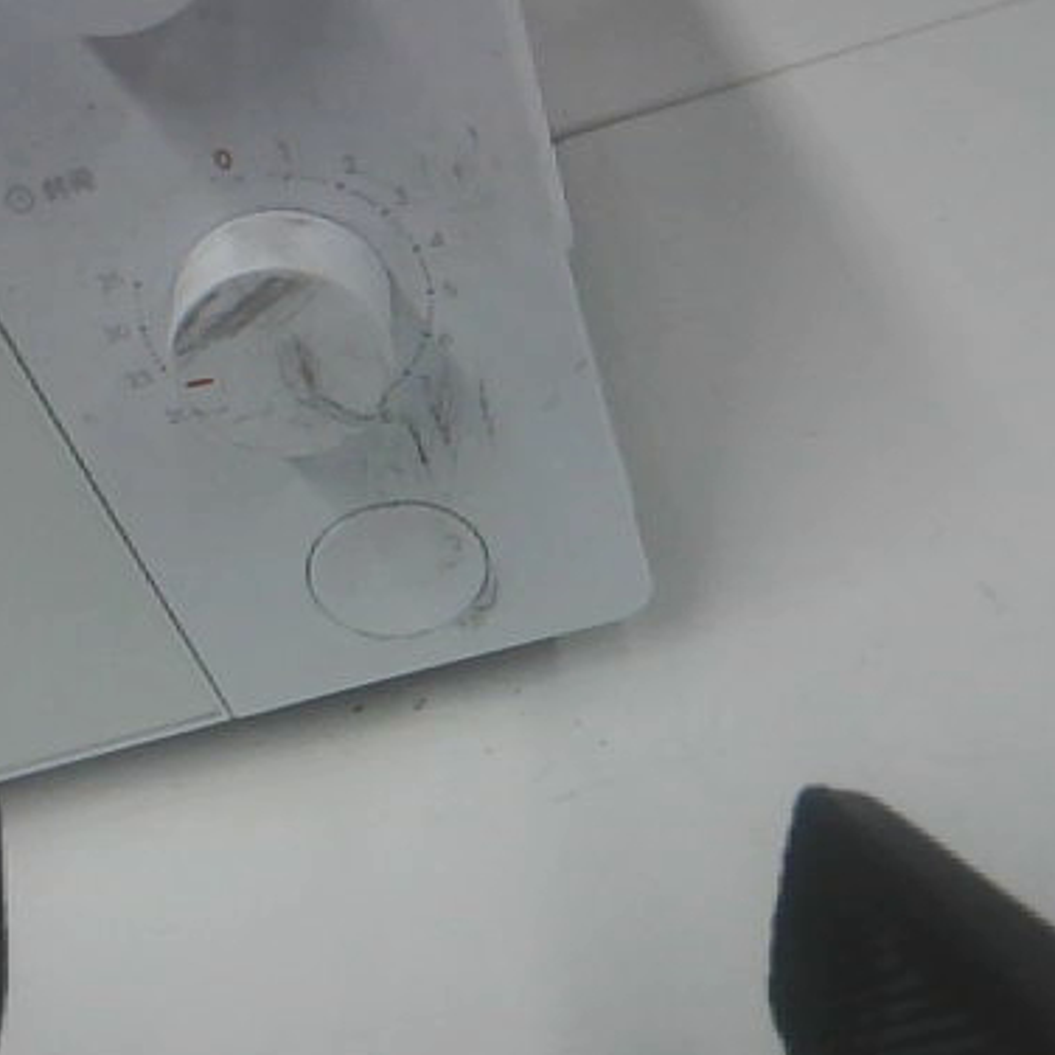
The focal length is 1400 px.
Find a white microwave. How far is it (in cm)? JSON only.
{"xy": [43, 349], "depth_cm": 23.7}
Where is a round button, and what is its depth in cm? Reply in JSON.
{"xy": [399, 568], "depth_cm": 27.0}
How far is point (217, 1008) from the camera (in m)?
0.264
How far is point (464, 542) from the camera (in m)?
0.267
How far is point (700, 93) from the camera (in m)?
0.493
